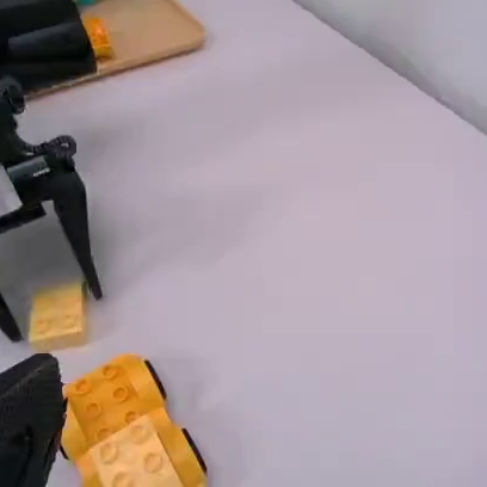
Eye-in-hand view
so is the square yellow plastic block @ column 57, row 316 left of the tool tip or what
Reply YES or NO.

YES

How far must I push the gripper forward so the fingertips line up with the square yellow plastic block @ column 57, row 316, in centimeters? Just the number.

16.8

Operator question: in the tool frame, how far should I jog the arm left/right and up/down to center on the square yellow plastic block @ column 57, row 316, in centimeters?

left 14.7; down 12.3

